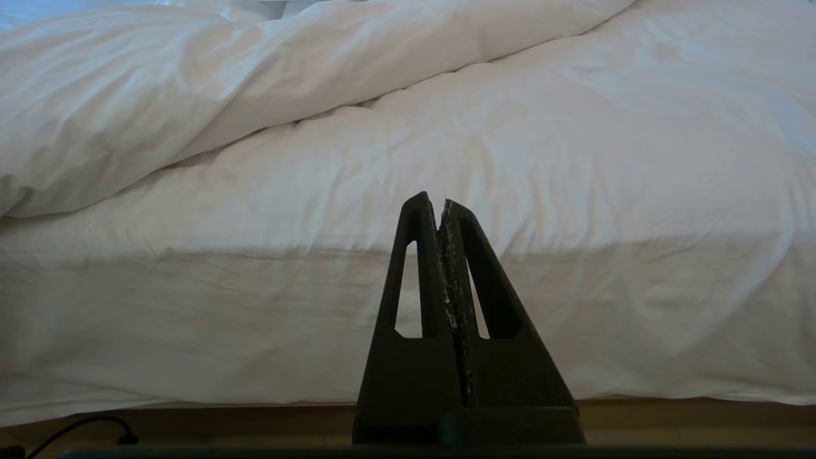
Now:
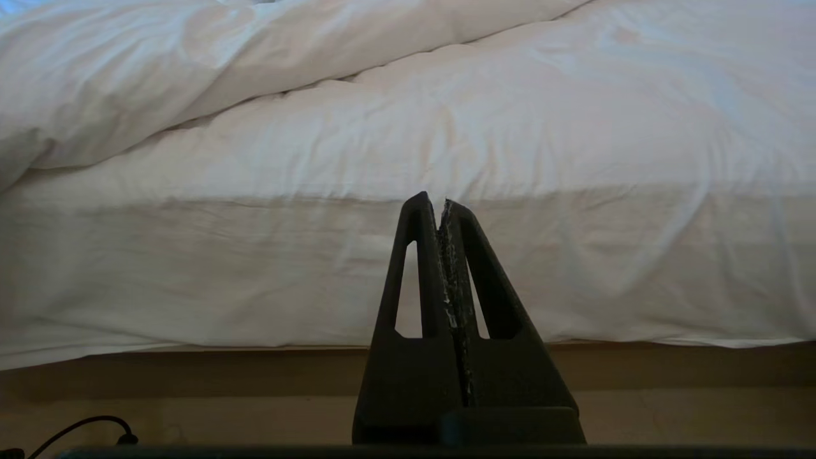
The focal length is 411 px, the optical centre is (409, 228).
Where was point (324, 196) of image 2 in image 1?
[346, 248]
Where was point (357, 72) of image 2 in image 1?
[377, 97]
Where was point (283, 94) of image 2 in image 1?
[295, 124]
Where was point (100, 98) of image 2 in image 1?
[86, 138]
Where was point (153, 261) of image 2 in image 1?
[149, 316]
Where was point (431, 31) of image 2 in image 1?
[457, 50]
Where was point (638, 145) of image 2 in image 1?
[705, 186]
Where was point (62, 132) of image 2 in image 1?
[40, 178]
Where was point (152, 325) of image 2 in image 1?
[148, 382]
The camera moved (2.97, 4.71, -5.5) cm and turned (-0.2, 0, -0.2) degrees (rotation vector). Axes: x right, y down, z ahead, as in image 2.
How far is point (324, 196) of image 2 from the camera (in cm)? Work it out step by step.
Same point in image 1: (346, 248)
Lens distortion: small
Without the rotation = (346, 248) rotated by (0.2, 0, 0.2) degrees = (346, 246)
Disparity in y = 246 − 196 = 50 px
Pixels from centre = 246 − 228 = 18 px
Depth = (focal length × move down − pixels from centre × move ahead) / disparity = (411 × 4.71 − 18 × (-5.5)) / 50 = (1935.81 − (-99)) / 50 = 2034.81 / 50 = 40.7 cm
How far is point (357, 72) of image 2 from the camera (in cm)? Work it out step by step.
Same point in image 1: (377, 97)
Lens distortion: small
Without the rotation = (377, 97) rotated by (0.2, 0, 0.2) degrees = (377, 95)
Disparity in y = 95 − 72 = 23 px
Pixels from centre = 95 − 228 = -133 px
Depth = (focal length × move down − pixels from centre × move ahead) / disparity = (411 × 4.71 − (-133) × (-5.5)) / 23 = (1935.81 − 731.5) / 23 = 1204.31 / 23 = 52.4 cm
